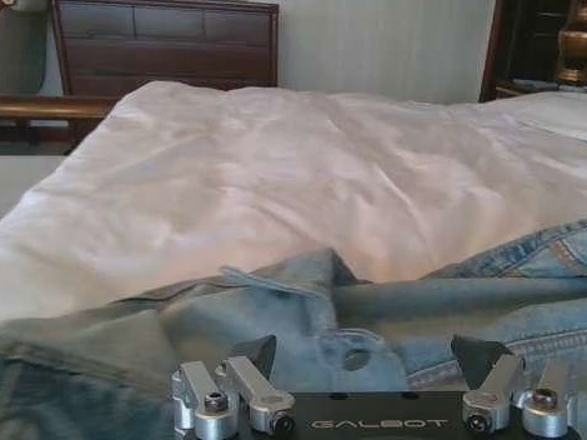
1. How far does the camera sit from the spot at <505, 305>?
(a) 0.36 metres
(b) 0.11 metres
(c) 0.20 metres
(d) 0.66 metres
a
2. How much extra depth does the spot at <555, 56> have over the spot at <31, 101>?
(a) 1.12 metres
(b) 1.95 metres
b
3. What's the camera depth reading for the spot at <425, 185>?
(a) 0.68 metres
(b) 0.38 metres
a
